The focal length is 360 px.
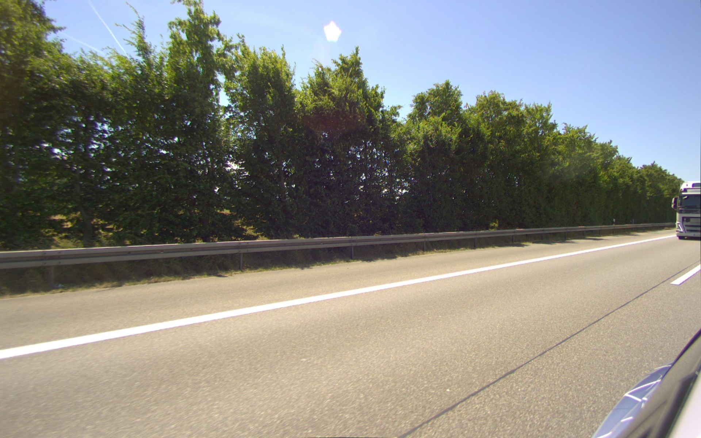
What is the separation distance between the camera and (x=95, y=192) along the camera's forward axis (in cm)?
1013

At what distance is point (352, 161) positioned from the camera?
1580 cm

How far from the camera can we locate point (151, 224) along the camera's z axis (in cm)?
1091

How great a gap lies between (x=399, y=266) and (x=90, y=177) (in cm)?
886

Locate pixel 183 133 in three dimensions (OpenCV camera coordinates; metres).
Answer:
(-5.05, -2.44, 11.31)

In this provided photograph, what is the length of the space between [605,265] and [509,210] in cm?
1442

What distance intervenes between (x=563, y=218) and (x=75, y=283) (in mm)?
32707

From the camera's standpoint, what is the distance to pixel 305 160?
1442cm

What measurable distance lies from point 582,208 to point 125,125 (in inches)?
1468

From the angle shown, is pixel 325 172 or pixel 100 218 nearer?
pixel 100 218

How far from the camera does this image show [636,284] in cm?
778

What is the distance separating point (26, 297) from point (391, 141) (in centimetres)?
1430

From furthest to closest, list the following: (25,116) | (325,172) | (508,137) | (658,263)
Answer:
(508,137)
(325,172)
(658,263)
(25,116)

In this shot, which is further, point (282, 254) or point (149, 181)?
point (282, 254)

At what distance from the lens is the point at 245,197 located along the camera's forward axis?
44.7ft

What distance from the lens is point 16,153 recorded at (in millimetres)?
8776

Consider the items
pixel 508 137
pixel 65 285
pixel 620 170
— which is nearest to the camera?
pixel 65 285

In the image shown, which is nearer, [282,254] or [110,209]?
[110,209]

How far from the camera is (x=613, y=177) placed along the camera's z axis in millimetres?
40179

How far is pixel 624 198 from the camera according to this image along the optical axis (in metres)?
43.7

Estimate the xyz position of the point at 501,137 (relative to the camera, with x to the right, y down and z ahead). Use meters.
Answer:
(10.02, -4.77, 23.35)

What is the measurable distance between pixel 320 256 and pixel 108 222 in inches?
275

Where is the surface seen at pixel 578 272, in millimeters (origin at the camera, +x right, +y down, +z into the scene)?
(5960, 1425, 9271)
